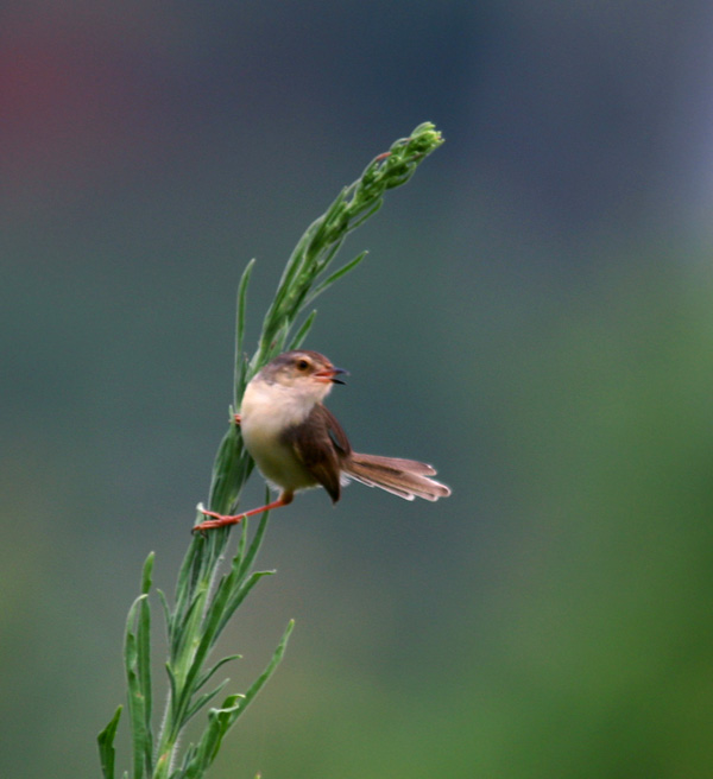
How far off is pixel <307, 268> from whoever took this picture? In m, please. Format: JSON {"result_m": 0.282}
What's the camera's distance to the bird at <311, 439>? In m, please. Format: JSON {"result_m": 0.417}
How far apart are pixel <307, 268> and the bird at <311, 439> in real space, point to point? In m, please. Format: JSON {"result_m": 0.141}
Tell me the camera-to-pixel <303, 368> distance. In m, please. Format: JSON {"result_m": 0.434}
